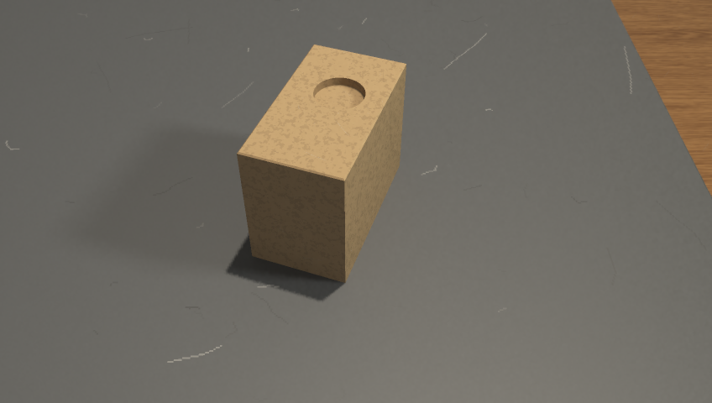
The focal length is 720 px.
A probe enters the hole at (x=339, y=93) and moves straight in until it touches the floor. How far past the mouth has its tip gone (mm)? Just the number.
3
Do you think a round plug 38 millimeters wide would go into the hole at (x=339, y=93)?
No.
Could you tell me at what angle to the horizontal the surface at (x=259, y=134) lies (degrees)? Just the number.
0
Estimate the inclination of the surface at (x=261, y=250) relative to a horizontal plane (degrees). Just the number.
90
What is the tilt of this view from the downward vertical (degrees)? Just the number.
44
